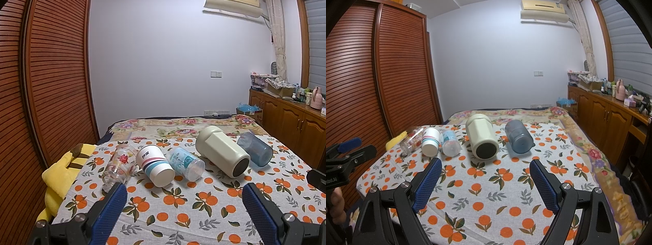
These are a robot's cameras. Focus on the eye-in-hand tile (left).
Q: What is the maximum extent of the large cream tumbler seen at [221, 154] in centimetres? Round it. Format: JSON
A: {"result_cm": 15}
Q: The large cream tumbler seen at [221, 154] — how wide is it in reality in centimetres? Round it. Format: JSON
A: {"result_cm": 7}
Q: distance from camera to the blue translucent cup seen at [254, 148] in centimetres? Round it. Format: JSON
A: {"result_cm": 40}
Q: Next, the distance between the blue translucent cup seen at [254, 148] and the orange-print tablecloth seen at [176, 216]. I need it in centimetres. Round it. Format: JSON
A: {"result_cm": 27}
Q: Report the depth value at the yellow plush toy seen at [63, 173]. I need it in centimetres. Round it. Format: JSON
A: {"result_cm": 44}
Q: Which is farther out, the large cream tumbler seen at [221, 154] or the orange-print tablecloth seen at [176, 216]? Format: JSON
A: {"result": "large cream tumbler"}
